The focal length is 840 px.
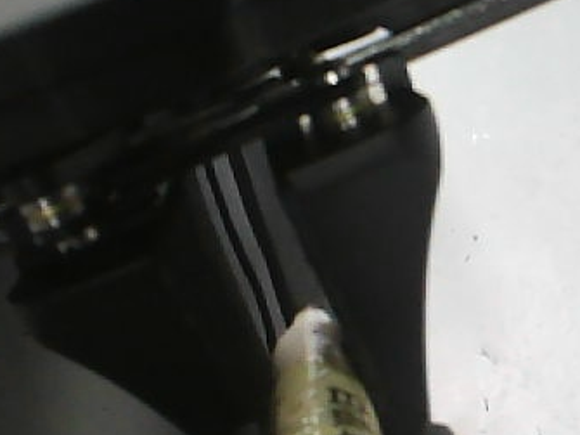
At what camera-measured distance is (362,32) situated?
12.4 centimetres

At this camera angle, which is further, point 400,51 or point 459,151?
point 459,151

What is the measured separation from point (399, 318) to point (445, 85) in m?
0.220

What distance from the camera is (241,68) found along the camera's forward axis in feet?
0.398

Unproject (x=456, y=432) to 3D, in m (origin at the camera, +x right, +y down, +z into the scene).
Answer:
(0.056, 0.073, 0.281)

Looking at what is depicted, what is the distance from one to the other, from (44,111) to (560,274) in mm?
209

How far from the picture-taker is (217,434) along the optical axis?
0.143m

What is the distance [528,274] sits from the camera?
0.288m

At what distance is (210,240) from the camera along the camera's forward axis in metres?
0.142

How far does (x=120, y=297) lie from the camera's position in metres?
0.129

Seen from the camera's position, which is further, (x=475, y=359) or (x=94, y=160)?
(x=475, y=359)

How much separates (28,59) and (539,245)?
215mm

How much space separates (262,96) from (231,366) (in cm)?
4.4

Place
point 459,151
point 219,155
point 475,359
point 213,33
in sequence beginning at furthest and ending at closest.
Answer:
1. point 459,151
2. point 475,359
3. point 219,155
4. point 213,33

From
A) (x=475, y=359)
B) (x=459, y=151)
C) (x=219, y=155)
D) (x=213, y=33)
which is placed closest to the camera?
(x=213, y=33)

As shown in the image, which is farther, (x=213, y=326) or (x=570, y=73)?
(x=570, y=73)

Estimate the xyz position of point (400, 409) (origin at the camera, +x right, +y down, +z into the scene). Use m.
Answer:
(0.018, 0.031, 0.136)

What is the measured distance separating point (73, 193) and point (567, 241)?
0.201 m

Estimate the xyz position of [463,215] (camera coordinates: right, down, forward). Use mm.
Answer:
(64, -1, 310)

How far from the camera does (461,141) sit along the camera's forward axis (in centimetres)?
32.1

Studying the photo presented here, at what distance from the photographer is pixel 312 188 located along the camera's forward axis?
0.126m

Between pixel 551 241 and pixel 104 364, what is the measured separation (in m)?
0.194

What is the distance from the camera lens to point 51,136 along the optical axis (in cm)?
12.1
